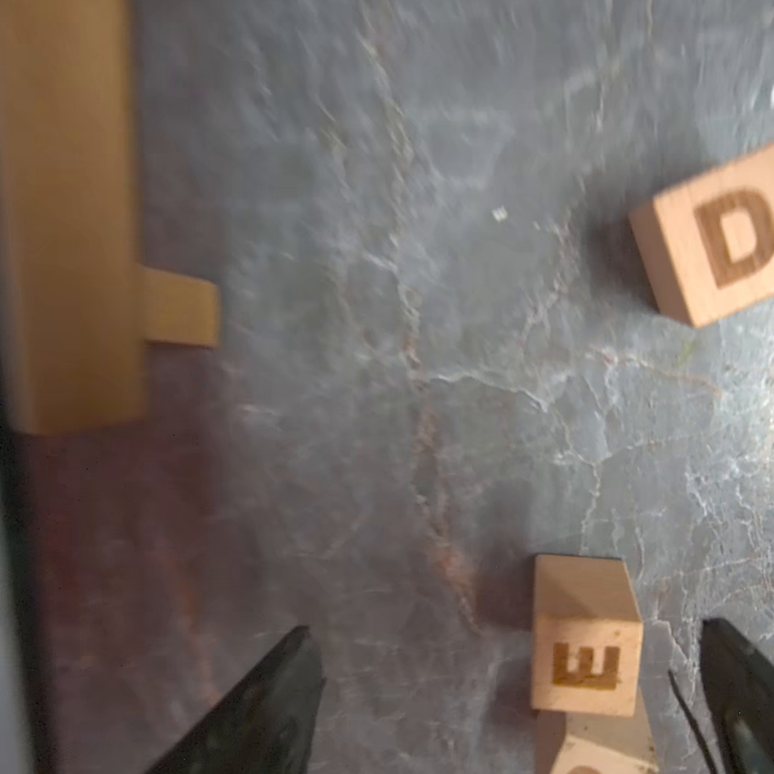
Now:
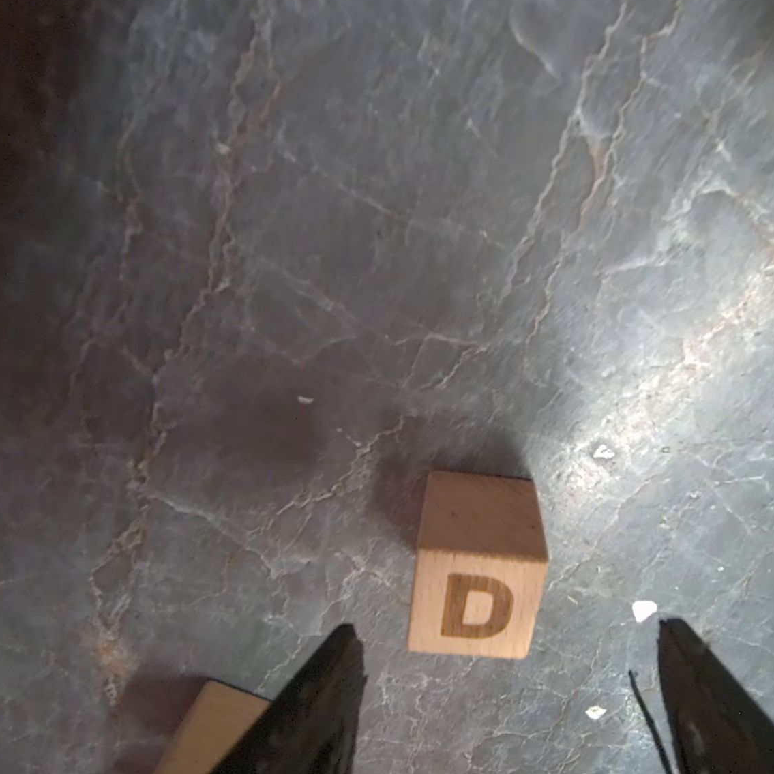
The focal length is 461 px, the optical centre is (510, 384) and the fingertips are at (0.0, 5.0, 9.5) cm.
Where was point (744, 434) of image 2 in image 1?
out of view
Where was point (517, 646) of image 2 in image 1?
out of view
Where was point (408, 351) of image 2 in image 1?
[558, 114]
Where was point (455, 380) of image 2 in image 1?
[607, 113]
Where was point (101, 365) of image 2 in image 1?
[356, 278]
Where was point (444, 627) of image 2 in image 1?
[716, 277]
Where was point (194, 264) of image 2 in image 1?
[384, 151]
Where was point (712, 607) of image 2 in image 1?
out of view
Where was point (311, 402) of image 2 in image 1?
[505, 214]
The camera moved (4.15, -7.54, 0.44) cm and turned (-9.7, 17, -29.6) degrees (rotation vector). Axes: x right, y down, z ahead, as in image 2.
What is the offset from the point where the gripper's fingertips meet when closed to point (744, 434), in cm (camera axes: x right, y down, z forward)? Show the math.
In image 1: out of view, so can't triangulate
Depth ≈ 12.9 cm
Right of the camera = (x - centre x) × depth / focal length = (744 - 510) × 12.9 / 461 = 6.5 cm
Down from the camera = (y - centre y) × depth / focal length = (434 - 384) × 12.9 / 461 = 1.4 cm
Offset = (right, down, depth) - fingertips = (6.5, 1.4, 12.9) - (0.0, 5.0, 9.5) = (6.5, -3.6, 3.4) cm
Would closing now pinch that exact spot? no
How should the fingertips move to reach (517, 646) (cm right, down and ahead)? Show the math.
In image 1: out of view, so can't triangulate
Depth ≈ 11.2 cm
Right of the camera ≈ 0.2 cm
Down from the camera ≈ 6.0 cm
Offset = (right, down, depth) - fingertips = (0.2, 6.0, 11.2) - (0.0, 5.0, 9.5) = (0.2, 1.0, 1.7) cm
Would closing now pinch that exact spot? maybe
